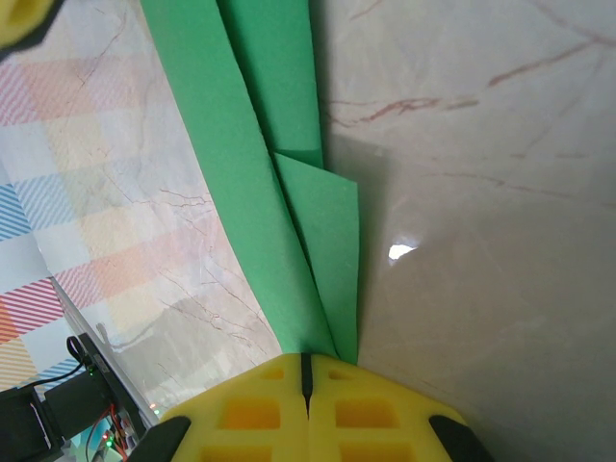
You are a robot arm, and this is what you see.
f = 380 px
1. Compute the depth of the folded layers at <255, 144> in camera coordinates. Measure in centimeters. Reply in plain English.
The depth is 7.2 centimeters.
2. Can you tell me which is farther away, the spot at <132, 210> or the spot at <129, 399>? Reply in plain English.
The spot at <129, 399>.
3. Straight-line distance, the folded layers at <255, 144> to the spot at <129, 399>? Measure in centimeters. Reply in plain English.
I'd say 42.6 centimeters.
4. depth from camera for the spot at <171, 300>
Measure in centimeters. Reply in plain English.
It's about 16.7 centimeters away.
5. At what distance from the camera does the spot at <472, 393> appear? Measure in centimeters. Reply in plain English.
About 6.1 centimeters from the camera.
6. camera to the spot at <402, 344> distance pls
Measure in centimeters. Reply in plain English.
6.9 centimeters, roughly.
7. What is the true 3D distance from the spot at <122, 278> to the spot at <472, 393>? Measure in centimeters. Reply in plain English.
It's about 21.3 centimeters.
